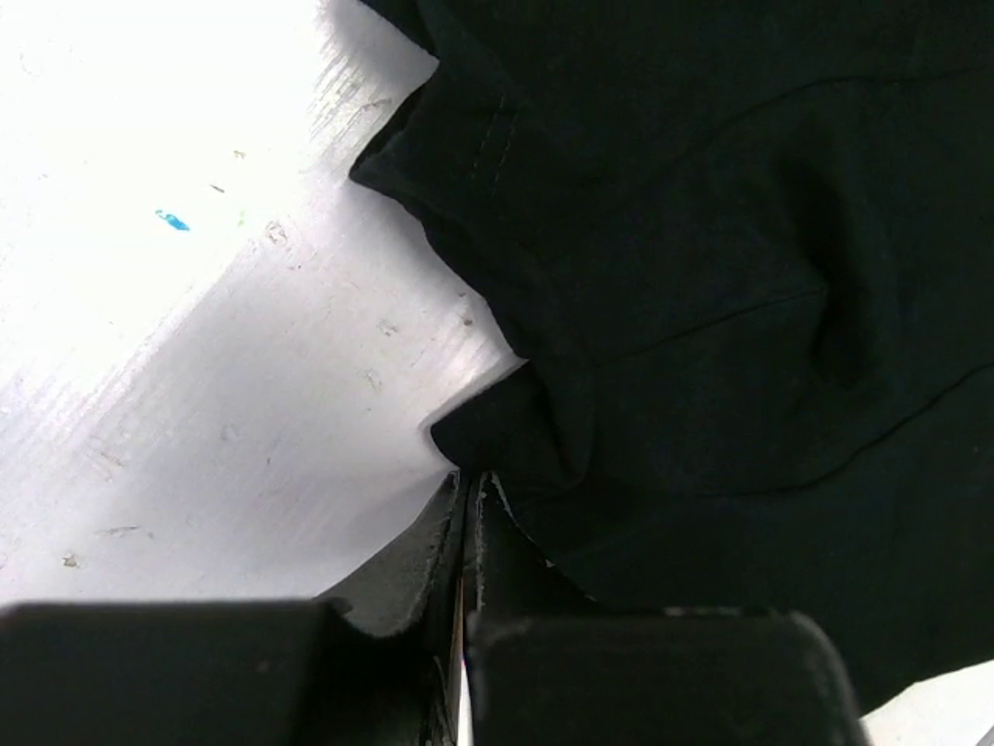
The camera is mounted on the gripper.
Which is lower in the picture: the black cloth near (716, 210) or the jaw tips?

the jaw tips

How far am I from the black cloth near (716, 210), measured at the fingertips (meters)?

0.088m

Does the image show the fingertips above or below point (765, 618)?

above

